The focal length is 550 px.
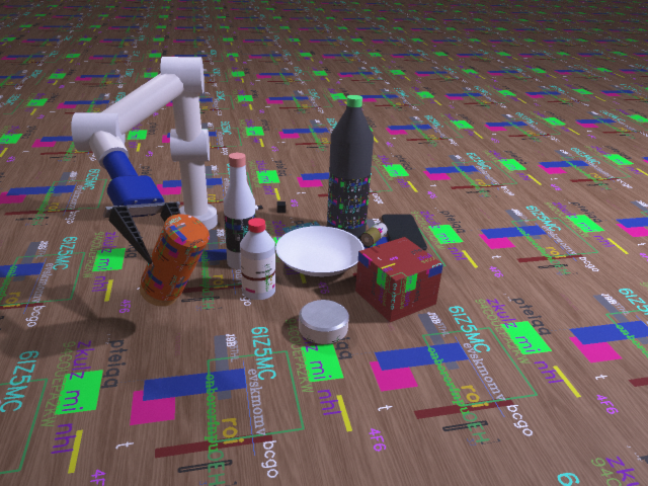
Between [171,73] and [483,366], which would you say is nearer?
[483,366]

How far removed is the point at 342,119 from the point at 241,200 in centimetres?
26.0

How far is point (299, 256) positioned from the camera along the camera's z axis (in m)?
1.150

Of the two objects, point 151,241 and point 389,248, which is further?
point 151,241

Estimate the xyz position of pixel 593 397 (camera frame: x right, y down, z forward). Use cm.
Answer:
(41.4, 23.7, 84.3)

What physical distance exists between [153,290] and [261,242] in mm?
206

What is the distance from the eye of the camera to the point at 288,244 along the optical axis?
3.788 ft

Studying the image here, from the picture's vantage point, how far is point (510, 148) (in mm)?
1754

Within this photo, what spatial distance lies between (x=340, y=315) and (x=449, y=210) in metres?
0.552

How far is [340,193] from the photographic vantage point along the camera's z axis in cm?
114.9

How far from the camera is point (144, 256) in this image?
844 millimetres

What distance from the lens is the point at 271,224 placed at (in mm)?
1272

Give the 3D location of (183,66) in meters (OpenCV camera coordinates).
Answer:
(-0.263, -0.332, 1.043)

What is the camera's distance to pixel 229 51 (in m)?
2.777

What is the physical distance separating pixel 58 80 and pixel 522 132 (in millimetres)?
1786

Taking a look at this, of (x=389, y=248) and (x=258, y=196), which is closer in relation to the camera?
(x=389, y=248)

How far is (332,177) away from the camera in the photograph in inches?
45.18
